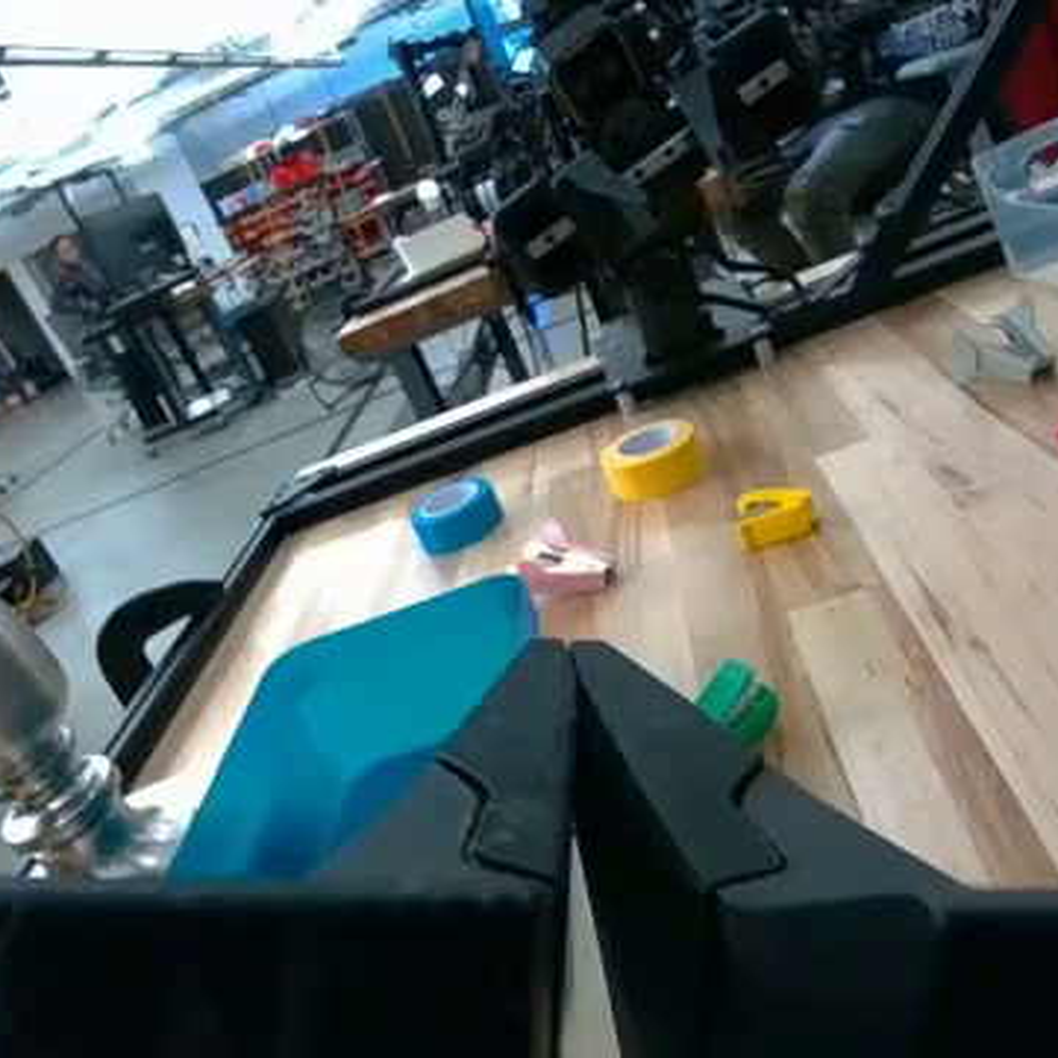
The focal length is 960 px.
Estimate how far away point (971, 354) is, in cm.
53.0
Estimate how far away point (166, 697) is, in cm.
65.3
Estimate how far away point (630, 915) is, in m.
0.078
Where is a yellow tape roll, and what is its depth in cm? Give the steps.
Location: (648, 459)
Edges: (605, 476), (697, 446)
Span in pixels = √((697 - 605)² + (476 - 446)²) = 97 px
Real span ≈ 5.7 cm
Distance = focal length × real span / span in pixels = 960 × 5.7 / 97 = 56.4 cm
